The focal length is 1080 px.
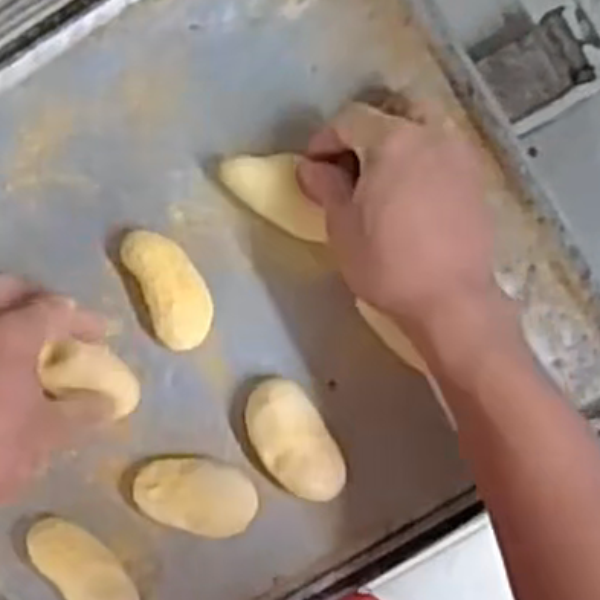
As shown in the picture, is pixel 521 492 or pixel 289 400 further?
pixel 289 400

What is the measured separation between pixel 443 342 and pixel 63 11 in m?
0.282

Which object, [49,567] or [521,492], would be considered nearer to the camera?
[521,492]

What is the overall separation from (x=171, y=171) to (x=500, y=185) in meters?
0.173

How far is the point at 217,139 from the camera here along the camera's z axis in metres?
0.593

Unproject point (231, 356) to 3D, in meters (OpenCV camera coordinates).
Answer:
(-0.037, 0.031, 0.586)

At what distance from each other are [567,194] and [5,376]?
1.174 metres

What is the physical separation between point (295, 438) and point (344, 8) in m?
0.229

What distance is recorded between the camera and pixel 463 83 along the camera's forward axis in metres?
0.591

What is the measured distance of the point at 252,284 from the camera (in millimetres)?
588

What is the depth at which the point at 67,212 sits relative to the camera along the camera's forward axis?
0.592 metres

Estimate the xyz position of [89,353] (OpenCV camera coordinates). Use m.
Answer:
(-0.108, 0.027, 0.549)

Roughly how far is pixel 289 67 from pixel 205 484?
0.749 ft

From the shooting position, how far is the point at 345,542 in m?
0.569

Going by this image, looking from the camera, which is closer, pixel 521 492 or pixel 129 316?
pixel 521 492

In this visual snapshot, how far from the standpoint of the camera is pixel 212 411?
1.900 feet

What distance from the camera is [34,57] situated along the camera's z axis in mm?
590

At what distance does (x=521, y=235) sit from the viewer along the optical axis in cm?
58.9

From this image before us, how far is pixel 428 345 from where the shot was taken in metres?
0.485

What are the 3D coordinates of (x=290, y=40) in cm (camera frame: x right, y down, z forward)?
(-0.6, -13.8, 60.2)
